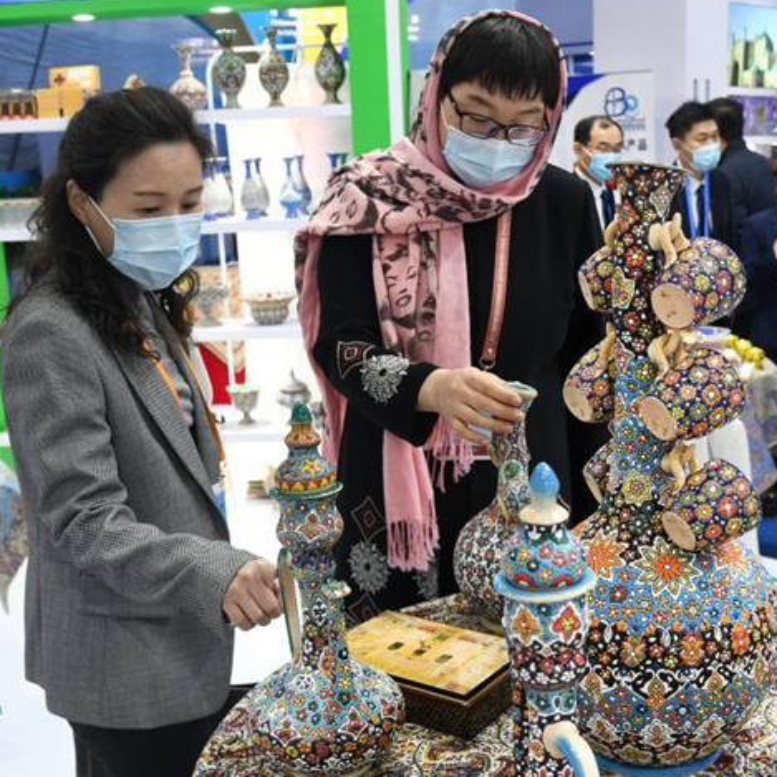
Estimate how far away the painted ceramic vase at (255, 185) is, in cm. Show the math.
Edges: (255, 158), (255, 219)
True span ≈ 28.3 cm
Apparent span = 219 − 158 = 61 px
Focal length ≈ 1050 px
Distance from the camera = focal length × true span / apparent span = 1050 × 28.3 / 61 = 487.1 cm
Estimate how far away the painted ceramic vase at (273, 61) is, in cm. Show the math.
Edges: (273, 26), (273, 107)
True span ≈ 36.7 cm
Apparent span = 107 − 26 = 81 px
Distance from the camera = focal length × true span / apparent span = 1050 × 36.7 / 81 = 475.7 cm
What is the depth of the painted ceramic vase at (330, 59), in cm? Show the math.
Edges: (326, 23), (333, 104)
True span ≈ 36.0 cm
Apparent span = √((333 − 326)² + (104 − 23)²) = 81 px
Distance from the camera = focal length × true span / apparent span = 1050 × 36.0 / 81 = 466.7 cm
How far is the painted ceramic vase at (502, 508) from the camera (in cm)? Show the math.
Edges: (527, 385), (472, 613)
True span ≈ 32.0 cm
Apparent span = √((527 − 472)² + (613 − 385)²) = 235 px
Distance from the camera = focal length × true span / apparent span = 1050 × 32.0 / 235 = 143.0 cm
